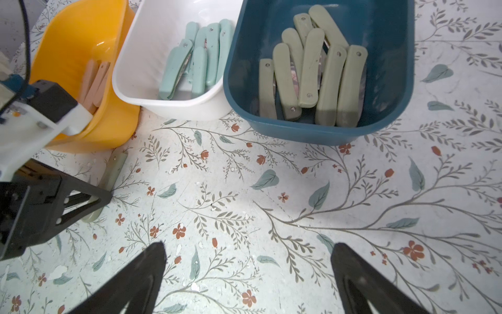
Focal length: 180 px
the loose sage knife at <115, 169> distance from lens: 263mm
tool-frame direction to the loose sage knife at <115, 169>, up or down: down
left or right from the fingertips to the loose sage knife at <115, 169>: left
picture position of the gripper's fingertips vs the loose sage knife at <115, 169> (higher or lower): lower
